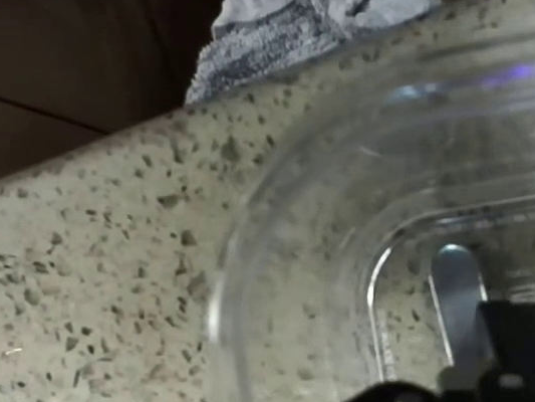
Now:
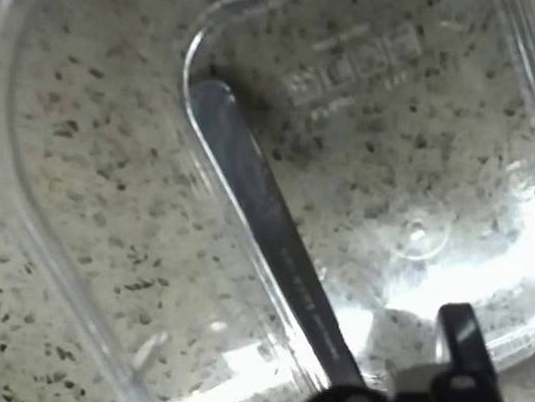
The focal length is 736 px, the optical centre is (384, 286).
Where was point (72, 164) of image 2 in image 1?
out of view
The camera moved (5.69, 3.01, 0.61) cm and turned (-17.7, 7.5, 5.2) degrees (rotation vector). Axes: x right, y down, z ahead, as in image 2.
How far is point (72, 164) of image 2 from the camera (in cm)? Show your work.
In image 1: out of view, so can't triangulate
Depth ≈ 20.0 cm
